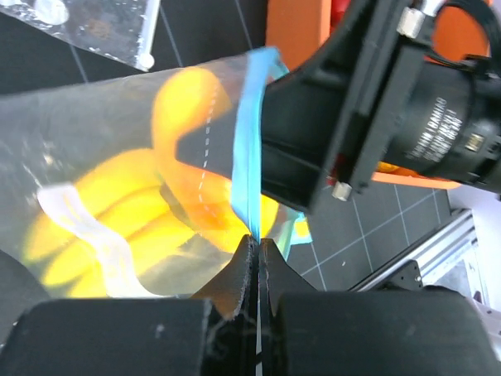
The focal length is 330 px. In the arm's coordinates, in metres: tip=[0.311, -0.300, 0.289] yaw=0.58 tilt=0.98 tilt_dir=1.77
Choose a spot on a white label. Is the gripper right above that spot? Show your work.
White label: at (60, 200)
Where the gripper would land: (151, 216)
Gap right in the picture ≈ -0.092 m
Gap up in the picture ≈ 0.018 m
Picture right, in the arm's axes = (cos(yaw), sin(yaw)) = (cos(0.58), sin(0.58)) = (0.836, 0.548)
Picture up, in the arm's axes = (-sin(yaw), cos(yaw)) = (-0.548, 0.836)
Move = gap right × picture right + gap up × picture up = -0.092 × (0.836, 0.548) + 0.018 × (-0.548, 0.836) = (-0.087, -0.035) m
New position = tip + move = (0.311, -0.300) + (-0.087, -0.035) = (0.224, -0.335) m
Distance to move = √((-0.087)² + (-0.035)²) = 0.094 m
Lined up (within 0.02 m)? 0.094 ≥ 0.02, so no
